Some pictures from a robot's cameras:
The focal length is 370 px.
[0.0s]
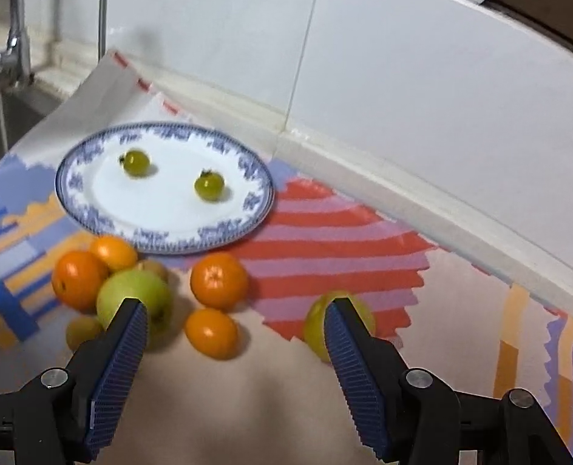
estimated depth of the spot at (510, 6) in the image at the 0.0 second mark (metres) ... 0.29
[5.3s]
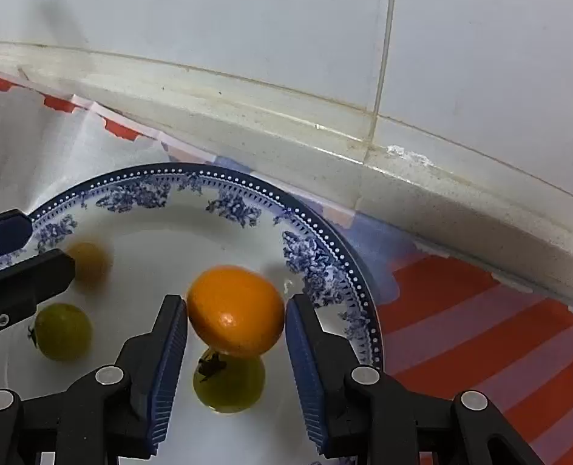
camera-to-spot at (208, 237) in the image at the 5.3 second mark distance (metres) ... 0.19
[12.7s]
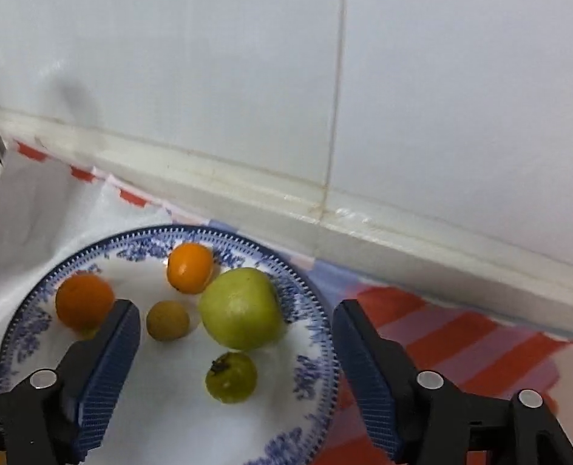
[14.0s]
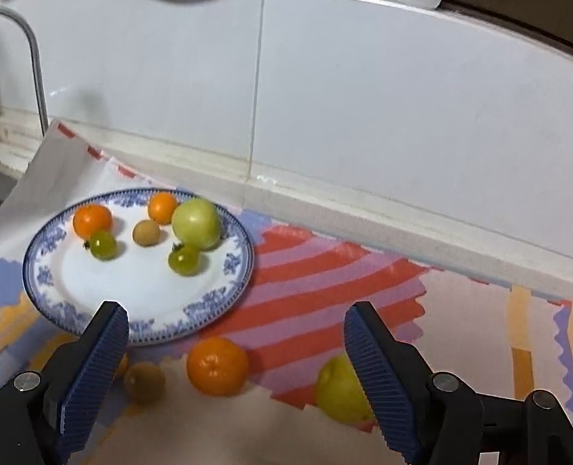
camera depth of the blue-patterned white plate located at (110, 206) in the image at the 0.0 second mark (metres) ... 0.31
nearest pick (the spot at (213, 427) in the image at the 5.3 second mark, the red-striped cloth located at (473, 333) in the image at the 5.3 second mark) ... spot at (213, 427) in the image at the 5.3 second mark
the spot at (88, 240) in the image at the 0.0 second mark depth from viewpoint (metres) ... 0.28
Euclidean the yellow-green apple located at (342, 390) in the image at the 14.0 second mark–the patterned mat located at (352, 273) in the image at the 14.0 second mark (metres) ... 0.16
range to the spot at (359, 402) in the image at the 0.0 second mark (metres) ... 0.09
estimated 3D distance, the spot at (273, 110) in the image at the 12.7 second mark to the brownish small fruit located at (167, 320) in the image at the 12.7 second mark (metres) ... 0.14
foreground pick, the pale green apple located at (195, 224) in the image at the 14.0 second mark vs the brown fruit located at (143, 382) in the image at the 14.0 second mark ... brown fruit
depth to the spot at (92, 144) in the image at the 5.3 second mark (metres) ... 0.22
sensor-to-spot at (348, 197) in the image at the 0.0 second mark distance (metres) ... 0.40
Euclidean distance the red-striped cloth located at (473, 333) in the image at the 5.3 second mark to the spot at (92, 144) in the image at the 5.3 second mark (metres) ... 0.25
